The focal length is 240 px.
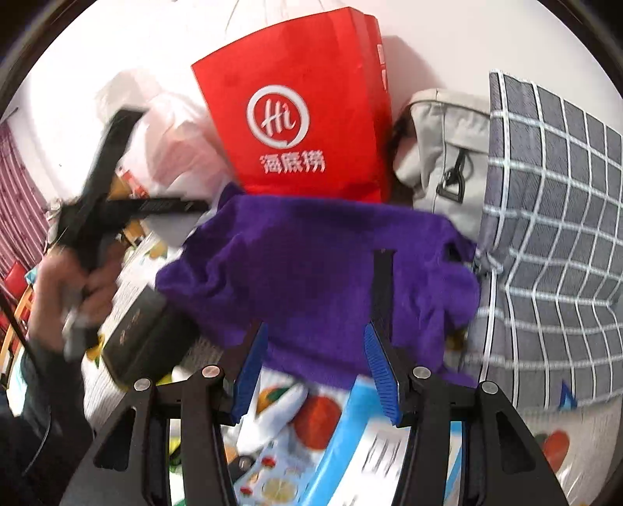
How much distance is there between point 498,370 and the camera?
0.454 feet

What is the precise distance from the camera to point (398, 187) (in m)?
0.319

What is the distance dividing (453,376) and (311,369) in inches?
4.39

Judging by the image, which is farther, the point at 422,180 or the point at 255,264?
the point at 255,264

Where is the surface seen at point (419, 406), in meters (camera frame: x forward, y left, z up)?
(0.060, -0.032, -0.044)

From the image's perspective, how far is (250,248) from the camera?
12.78 inches

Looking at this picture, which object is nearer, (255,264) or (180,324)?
(180,324)

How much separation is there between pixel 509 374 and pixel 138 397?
23.8 centimetres

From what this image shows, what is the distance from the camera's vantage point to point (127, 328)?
205mm

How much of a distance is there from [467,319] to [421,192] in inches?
6.80

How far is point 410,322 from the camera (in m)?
0.209

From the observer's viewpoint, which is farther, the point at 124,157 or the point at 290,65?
the point at 124,157

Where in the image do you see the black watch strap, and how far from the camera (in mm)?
(383,288), 245 mm

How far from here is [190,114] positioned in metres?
0.394

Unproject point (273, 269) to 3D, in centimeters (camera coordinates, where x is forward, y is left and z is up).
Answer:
(29.3, 5.3, -0.5)

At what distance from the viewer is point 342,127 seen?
23.2cm

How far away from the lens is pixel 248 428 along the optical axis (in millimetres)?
154

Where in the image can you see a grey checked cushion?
(553, 233)

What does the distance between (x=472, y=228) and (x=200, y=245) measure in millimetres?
353
